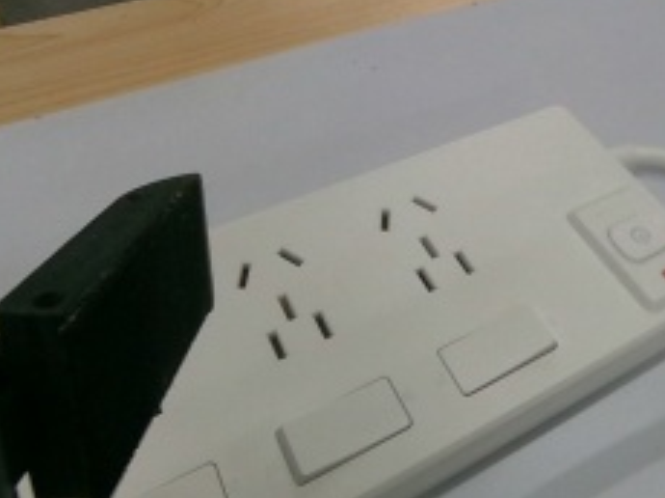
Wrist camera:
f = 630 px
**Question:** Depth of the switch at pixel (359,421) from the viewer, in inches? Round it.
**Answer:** 6 in

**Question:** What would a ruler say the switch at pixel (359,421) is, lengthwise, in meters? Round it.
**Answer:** 0.03 m

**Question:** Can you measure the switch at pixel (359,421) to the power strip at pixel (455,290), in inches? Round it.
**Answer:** 2 in

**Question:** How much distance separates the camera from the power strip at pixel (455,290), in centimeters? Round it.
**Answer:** 17 cm

